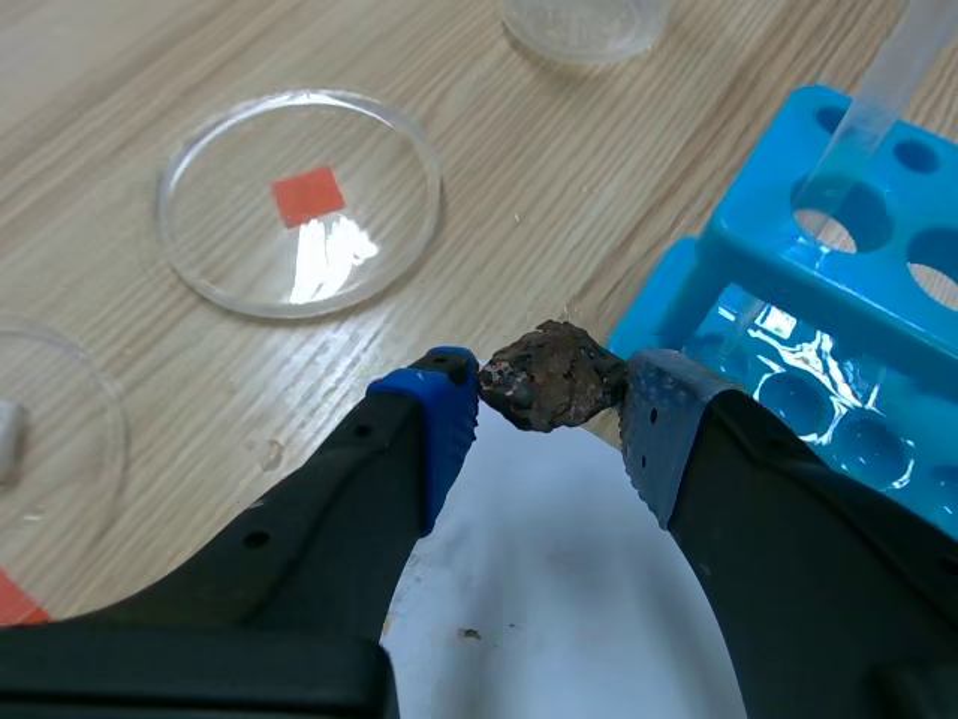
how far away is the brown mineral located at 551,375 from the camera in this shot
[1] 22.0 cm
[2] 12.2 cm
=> [2]
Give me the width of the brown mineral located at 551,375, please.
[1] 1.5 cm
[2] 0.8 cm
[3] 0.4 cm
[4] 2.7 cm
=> [4]
